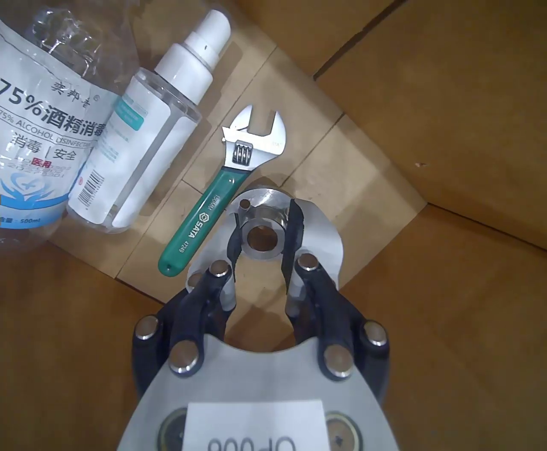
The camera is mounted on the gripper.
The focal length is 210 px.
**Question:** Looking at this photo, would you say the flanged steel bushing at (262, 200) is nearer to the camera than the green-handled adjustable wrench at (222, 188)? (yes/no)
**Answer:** yes

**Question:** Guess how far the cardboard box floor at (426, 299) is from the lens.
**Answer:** 13.1 centimeters

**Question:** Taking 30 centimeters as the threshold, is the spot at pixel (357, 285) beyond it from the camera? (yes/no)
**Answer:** no

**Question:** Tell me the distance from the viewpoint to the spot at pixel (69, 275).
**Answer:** 14.7 centimeters

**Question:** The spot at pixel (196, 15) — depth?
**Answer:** 11.7 centimeters

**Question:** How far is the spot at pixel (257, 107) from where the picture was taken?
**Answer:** 13.8 centimeters

